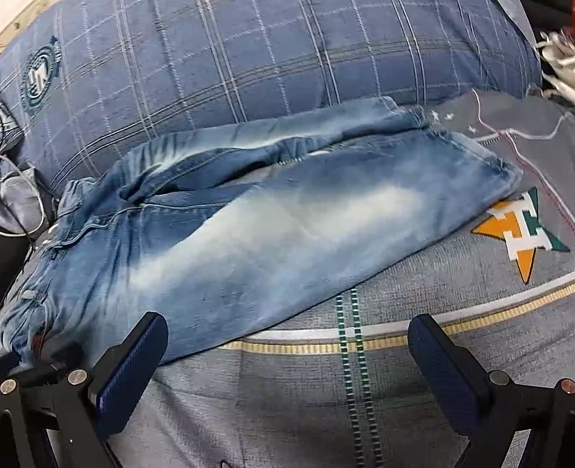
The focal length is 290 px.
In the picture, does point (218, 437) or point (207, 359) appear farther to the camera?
point (207, 359)

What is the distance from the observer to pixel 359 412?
0.143 meters

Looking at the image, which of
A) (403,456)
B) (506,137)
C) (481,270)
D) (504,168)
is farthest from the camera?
(506,137)

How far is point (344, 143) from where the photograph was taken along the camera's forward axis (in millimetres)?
314

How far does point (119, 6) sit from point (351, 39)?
1.352 ft

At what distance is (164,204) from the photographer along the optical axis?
12.27 inches

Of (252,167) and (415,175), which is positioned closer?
(415,175)

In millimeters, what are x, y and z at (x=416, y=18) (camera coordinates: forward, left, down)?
(350, -212, -354)

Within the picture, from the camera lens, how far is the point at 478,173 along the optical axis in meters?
0.232

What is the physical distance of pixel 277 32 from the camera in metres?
0.371

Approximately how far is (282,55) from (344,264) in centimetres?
34.9

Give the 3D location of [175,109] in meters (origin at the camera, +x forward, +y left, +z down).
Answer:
(0.420, 0.182, -0.201)

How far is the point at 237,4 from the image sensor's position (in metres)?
0.349

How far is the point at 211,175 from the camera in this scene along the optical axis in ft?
1.065

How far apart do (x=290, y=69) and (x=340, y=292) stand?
0.357 m

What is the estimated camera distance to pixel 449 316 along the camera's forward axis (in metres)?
0.165

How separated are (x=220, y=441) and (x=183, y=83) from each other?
467 mm

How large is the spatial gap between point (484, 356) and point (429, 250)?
8.9 centimetres

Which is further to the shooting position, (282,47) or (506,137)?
(282,47)

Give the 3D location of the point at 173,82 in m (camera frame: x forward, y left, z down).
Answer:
(0.400, 0.184, -0.242)

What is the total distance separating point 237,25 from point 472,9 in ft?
1.392

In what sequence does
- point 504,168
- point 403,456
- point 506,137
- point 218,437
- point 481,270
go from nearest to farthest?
point 403,456, point 218,437, point 481,270, point 504,168, point 506,137

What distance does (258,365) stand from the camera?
0.177 meters
